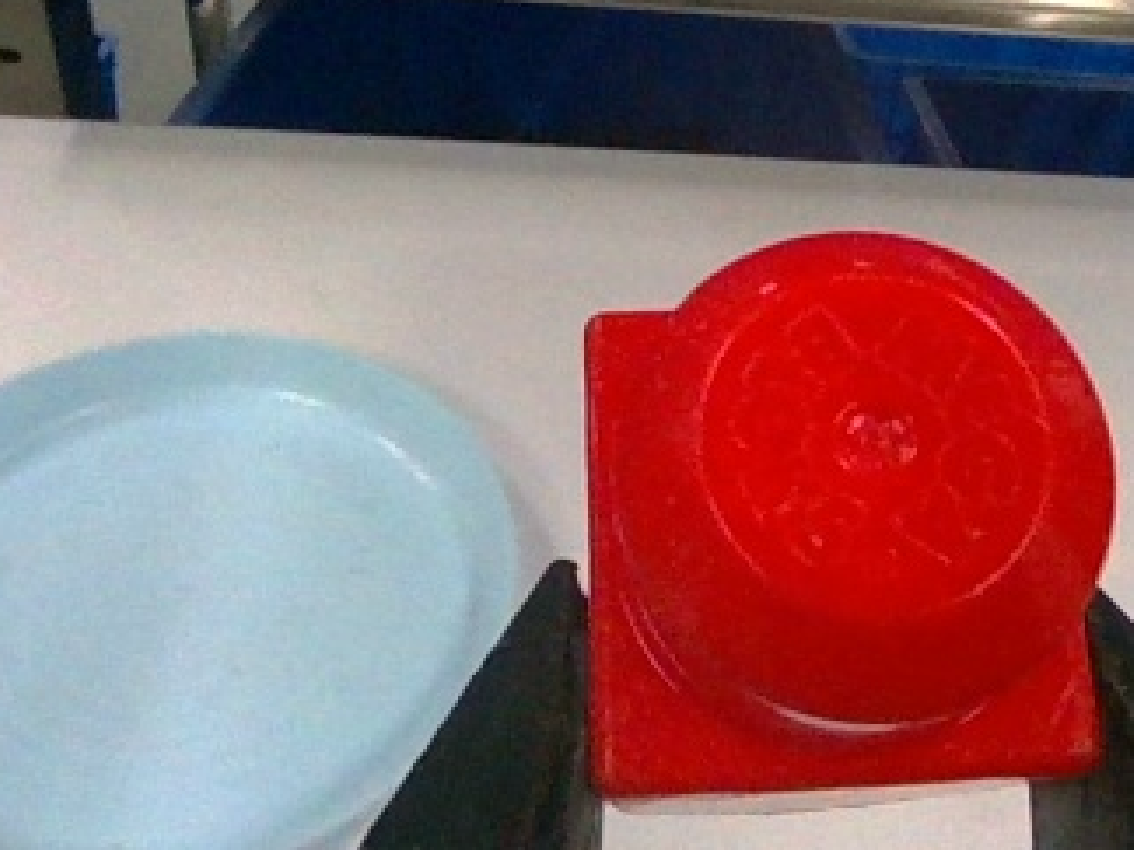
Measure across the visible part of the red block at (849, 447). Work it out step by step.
True size ≈ 3.3 cm
Edge pixels: (844, 232), (858, 785)
Size in pixels = √((858 − 844)² + (785 − 232)²) = 553 px
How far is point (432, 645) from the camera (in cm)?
37.3
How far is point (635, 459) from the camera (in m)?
0.08
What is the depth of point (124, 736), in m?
0.34
